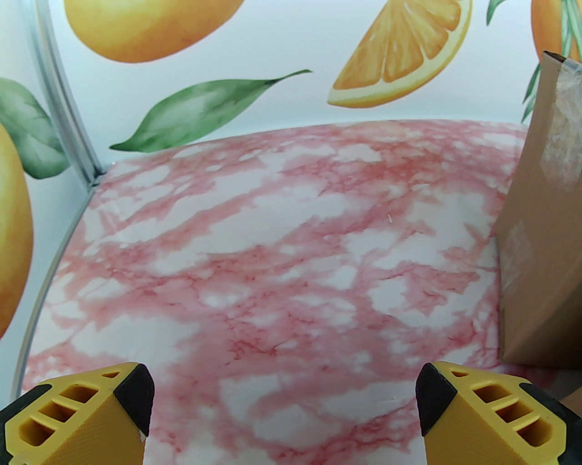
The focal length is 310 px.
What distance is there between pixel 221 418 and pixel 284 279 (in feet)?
0.352

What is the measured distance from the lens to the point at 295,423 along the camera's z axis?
0.479 ft

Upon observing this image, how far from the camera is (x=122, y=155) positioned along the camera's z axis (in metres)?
0.425

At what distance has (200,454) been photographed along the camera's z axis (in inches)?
5.28

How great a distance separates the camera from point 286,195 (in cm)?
28.5

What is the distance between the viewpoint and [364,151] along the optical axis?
327 mm

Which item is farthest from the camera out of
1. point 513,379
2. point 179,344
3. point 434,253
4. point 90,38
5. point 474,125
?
point 474,125

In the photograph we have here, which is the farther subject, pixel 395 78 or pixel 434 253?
pixel 395 78

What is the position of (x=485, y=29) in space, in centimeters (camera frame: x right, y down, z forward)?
(30.6, -31.0, 29.2)

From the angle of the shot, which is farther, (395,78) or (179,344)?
(395,78)

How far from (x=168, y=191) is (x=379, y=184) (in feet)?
0.721

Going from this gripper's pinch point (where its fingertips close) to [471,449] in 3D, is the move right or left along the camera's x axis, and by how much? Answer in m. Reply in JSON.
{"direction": "right", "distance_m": 0.055}

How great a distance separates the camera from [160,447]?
13.6 centimetres

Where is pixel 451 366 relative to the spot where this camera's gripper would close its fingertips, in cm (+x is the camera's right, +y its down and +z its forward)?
(6.0, -0.2, -1.0)

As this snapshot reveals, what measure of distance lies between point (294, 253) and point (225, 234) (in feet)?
0.211

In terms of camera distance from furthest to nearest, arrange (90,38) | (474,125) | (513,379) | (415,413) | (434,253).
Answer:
(474,125), (90,38), (434,253), (415,413), (513,379)

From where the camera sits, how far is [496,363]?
0.146 meters

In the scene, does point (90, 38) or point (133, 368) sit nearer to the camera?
point (133, 368)

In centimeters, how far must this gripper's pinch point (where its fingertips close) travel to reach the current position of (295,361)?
8.9

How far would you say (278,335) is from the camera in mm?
188

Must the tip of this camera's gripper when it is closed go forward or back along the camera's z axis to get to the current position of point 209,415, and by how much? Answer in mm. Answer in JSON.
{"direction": "forward", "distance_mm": 61}

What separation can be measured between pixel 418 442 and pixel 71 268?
0.325 meters

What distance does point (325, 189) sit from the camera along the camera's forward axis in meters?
0.286

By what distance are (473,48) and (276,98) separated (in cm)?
31.8

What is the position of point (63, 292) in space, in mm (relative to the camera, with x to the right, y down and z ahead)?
(-209, 55, 229)

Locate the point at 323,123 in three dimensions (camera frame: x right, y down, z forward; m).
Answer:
(0.057, -0.155, 0.409)

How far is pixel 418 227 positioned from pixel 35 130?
1.591ft
